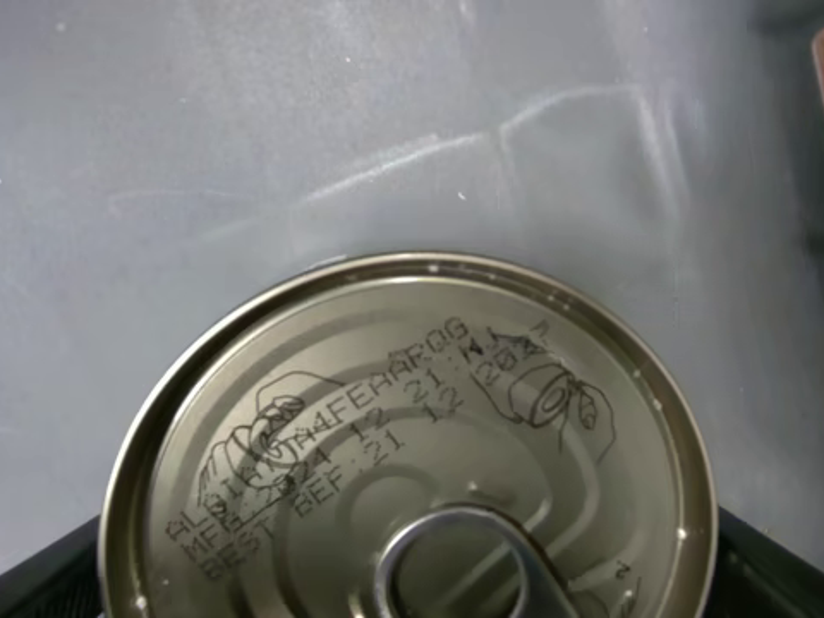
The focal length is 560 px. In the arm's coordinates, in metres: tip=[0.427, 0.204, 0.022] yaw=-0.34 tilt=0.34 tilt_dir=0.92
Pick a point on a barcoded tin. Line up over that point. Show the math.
Barcoded tin: at (419, 383)
Spot straight below the gripper: (412, 507)
Offset right in the image ≈ -0.001 m
Offset up in the image ≈ 0.025 m
Image right, in the arm's axes = (cos(yaw), sin(yaw)) = (cos(-0.34), sin(-0.34)) = (0.943, -0.333)
Image up, in the arm's axes = (-sin(yaw), cos(yaw)) = (0.333, 0.943)
Move = offset right × image right + offset up × image up = -0.001 × (0.943, -0.333) + 0.025 × (0.333, 0.943) = (0.007, 0.024) m
Target = tip + move = (0.427, 0.204) + (0.007, 0.024) = (0.434, 0.228) m
Length of the move = √(0.007² + 0.024²) = 0.025 m
Lined up already (within 0.02 m)? 0.025 ≥ 0.02, so no
